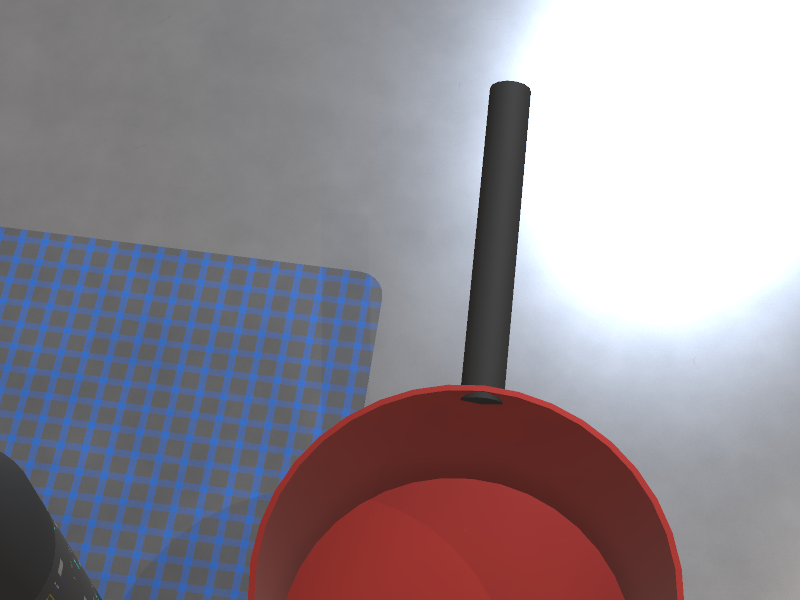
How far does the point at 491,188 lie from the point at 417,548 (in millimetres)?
201

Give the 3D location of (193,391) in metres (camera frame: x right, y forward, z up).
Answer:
(-0.119, 0.834, -0.053)

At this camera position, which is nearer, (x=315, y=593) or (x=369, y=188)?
(x=315, y=593)

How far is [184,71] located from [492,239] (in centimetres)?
30.6

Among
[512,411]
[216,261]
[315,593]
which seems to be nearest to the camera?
[512,411]

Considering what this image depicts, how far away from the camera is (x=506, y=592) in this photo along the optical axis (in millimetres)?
775

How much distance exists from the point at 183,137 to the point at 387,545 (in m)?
0.301

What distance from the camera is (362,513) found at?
0.796 metres

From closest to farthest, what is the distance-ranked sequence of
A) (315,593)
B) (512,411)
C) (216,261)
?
1. (512,411)
2. (315,593)
3. (216,261)

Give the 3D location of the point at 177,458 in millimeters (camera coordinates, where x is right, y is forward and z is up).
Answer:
(-125, 815, -89)

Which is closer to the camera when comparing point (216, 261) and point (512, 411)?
point (512, 411)

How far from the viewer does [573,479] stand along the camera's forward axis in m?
0.752

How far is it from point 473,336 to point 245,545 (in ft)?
0.597

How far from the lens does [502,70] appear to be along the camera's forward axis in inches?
37.21

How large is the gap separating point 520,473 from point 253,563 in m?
0.178

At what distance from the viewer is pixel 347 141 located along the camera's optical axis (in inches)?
36.15

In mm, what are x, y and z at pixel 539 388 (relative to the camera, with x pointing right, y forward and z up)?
(81, 837, -51)

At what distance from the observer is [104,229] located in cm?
88.7

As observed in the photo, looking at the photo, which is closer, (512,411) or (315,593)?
(512,411)

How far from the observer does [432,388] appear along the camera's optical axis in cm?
71.0

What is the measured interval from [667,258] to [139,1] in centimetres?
39.2

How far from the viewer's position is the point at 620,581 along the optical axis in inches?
30.38

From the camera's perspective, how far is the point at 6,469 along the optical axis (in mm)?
599
